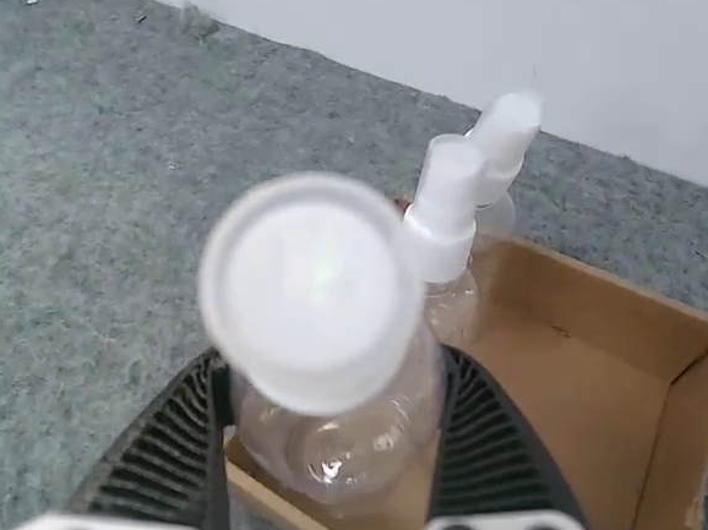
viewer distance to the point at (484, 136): 18cm
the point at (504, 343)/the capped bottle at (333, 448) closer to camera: the capped bottle at (333, 448)
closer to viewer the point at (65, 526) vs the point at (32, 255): the point at (65, 526)
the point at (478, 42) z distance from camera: 38cm
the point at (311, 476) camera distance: 11cm
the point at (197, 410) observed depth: 10cm
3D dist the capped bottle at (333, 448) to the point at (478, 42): 34cm
